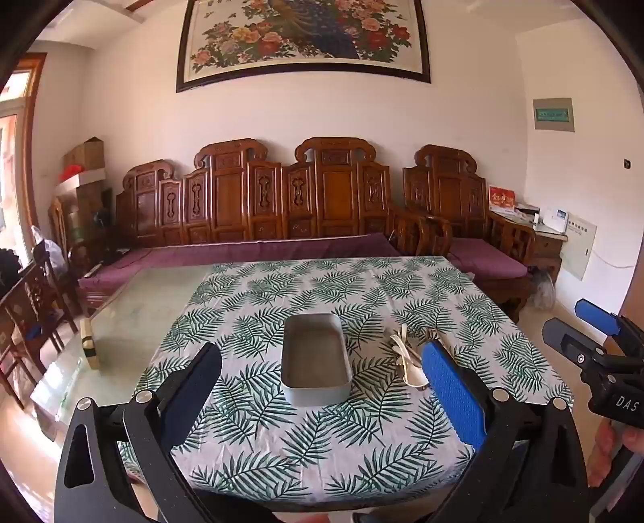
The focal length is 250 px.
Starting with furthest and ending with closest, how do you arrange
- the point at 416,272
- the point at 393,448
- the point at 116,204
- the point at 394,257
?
the point at 116,204
the point at 394,257
the point at 416,272
the point at 393,448

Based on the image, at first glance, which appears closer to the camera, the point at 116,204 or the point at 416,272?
the point at 416,272

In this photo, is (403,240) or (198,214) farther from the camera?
(198,214)

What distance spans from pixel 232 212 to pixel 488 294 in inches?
63.45

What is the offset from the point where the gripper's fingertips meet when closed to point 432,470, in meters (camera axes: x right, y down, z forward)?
(0.167, 0.263, 0.128)

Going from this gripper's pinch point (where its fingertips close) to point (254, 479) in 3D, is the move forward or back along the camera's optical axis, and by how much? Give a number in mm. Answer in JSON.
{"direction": "forward", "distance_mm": 127}

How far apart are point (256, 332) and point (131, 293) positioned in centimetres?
58.4

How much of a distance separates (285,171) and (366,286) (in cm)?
106.2

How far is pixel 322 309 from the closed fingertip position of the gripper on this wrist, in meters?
0.536

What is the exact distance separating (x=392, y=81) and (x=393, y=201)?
0.893 m

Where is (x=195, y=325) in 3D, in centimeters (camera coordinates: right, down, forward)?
(-33.7, 13.9, 59.3)

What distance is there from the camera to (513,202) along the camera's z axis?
4.887 feet

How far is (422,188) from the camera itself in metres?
1.525

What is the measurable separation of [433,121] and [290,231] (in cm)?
129.9

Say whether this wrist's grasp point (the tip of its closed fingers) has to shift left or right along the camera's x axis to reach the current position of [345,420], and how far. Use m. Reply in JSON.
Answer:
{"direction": "right", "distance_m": 0.040}

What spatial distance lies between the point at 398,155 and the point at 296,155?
2.250 feet

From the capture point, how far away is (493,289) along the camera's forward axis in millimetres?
1091

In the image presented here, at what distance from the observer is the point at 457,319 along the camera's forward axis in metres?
0.596

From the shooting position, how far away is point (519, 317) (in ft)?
4.183

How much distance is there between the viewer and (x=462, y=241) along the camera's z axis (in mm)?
1470

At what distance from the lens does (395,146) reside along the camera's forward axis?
4.836 feet

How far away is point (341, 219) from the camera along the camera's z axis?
1555 mm

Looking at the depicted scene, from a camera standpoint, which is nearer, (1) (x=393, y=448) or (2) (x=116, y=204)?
(1) (x=393, y=448)

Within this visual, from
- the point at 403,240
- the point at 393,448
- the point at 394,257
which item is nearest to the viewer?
the point at 393,448

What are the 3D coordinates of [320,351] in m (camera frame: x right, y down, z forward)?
(-0.003, 0.168, 0.516)

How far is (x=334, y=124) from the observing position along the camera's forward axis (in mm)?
1412

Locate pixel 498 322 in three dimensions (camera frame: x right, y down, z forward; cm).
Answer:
(50.4, 13.9, 56.3)
